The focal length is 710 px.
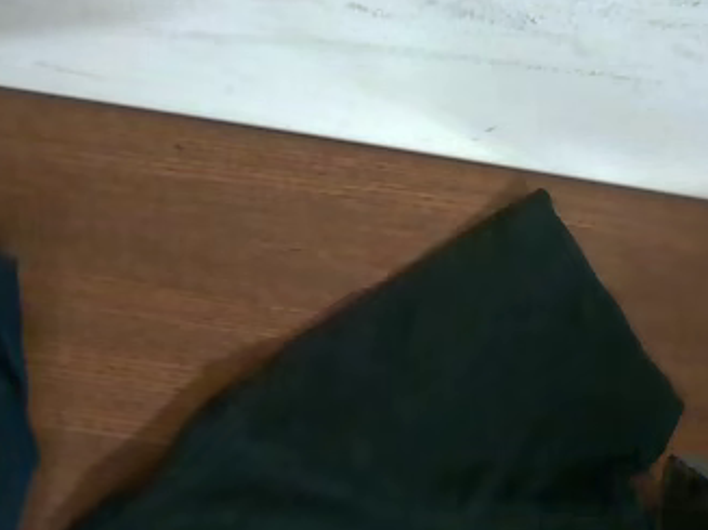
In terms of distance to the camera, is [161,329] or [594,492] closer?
[161,329]

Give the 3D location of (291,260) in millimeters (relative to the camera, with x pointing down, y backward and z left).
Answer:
(-2, -322, 29)

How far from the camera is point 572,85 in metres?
0.28

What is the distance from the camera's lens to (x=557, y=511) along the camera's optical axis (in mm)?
322

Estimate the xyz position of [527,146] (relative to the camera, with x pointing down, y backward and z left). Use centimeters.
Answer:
(-5.7, -33.6, -8.2)

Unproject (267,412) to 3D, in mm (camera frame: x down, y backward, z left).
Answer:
(63, -303, 38)

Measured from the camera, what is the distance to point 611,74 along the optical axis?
10.72 inches

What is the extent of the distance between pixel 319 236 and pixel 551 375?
12.7 cm

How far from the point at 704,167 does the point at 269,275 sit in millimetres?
215

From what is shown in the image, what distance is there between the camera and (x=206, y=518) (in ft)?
0.95

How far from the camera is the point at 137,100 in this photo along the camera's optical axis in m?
0.32

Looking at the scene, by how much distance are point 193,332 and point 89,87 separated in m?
0.12

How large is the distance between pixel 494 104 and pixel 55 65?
189 millimetres

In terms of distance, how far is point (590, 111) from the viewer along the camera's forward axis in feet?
0.99

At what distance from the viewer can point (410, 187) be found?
0.34 m

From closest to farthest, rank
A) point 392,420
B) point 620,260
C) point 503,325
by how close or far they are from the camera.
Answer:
point 392,420 → point 503,325 → point 620,260

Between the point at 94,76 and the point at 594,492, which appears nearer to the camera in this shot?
the point at 94,76

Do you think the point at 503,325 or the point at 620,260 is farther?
the point at 620,260

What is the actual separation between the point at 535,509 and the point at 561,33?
204 mm

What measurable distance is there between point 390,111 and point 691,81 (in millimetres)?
120

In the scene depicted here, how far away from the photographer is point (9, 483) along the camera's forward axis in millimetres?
265

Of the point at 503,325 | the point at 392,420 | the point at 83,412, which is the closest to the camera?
the point at 83,412

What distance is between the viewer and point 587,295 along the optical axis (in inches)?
13.79
